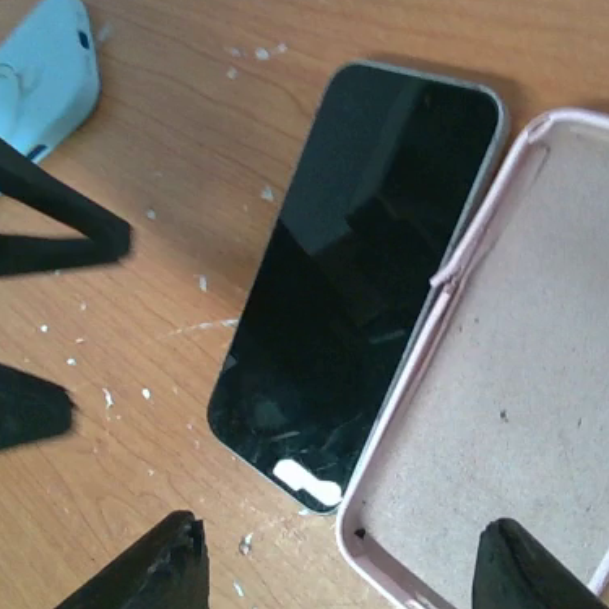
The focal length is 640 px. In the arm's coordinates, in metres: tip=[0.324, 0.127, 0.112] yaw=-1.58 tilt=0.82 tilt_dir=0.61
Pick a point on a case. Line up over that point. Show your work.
Case: at (564, 375)
Where the gripper would land: (535, 485)
Gap right in the picture ≈ 0.010 m
Gap up in the picture ≈ 0.030 m
Picture right, in the arm's axes = (cos(yaw), sin(yaw)) = (cos(-1.58), sin(-1.58)) = (-0.009, -1.000)
Picture up, in the arm's axes = (-sin(yaw), cos(yaw)) = (1.000, -0.009)
Move = gap right * picture right + gap up * picture up = 0.010 * (-0.009, -1.000) + 0.030 * (1.000, -0.009) = (0.030, -0.010) m
New position = tip + move = (0.324, 0.127) + (0.030, -0.010) = (0.354, 0.117) m
Length of the move = sqrt(0.030^2 + (-0.010)^2) = 0.032 m
Lined up to begin with (within 0.02 m)? 0.032 >= 0.02, so no
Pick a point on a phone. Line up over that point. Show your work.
Phone: at (361, 262)
Where the gripper would land: (535, 485)
Gap right in the picture ≈ -0.052 m
Gap up in the picture ≈ 0.071 m
Picture right, in the arm's axes = (cos(yaw), sin(yaw)) = (cos(-1.58), sin(-1.58)) = (-0.009, -1.000)
Picture up, in the arm's axes = (-sin(yaw), cos(yaw)) = (1.000, -0.009)
Move = gap right * picture right + gap up * picture up = -0.052 * (-0.009, -1.000) + 0.071 * (1.000, -0.009) = (0.071, 0.051) m
New position = tip + move = (0.324, 0.127) + (0.071, 0.051) = (0.395, 0.178) m
Length of the move = sqrt(0.071^2 + 0.051^2) = 0.087 m
Lined up to begin with (within 0.02 m)? 0.087 >= 0.02, so no
